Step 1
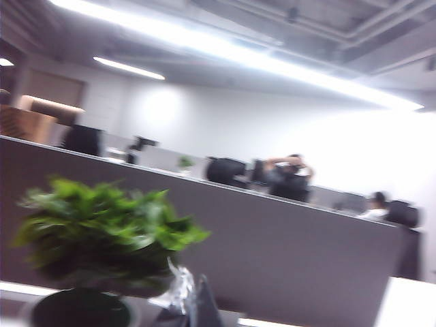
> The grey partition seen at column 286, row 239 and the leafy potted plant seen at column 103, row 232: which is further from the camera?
grey partition
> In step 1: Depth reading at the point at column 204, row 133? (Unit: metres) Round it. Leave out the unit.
5.0
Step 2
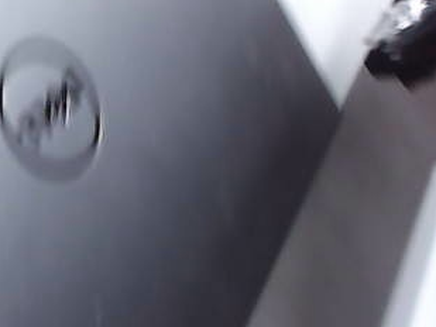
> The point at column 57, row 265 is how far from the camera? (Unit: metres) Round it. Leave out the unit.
0.2
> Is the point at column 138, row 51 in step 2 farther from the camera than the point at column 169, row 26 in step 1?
No.
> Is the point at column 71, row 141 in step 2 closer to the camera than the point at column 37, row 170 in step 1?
Yes.
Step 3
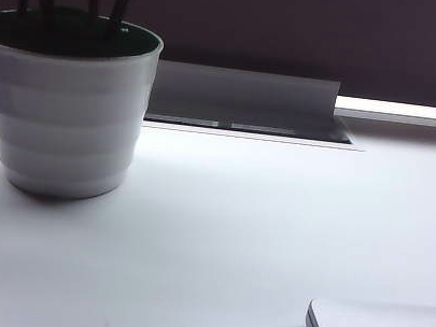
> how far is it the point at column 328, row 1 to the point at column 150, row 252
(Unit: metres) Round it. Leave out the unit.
0.5
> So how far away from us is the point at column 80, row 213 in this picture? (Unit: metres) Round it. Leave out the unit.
0.4
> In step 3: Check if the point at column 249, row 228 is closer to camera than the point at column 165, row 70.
Yes.
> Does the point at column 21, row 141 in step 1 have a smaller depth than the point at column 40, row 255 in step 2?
No.
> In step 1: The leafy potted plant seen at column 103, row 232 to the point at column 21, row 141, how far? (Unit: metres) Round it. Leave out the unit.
0.5
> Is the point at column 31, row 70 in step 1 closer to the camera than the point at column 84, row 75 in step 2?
No.
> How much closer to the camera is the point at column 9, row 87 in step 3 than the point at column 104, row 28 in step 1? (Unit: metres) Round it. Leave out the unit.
4.7
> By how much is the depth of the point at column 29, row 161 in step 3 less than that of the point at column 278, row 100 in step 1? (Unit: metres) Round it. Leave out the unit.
4.6
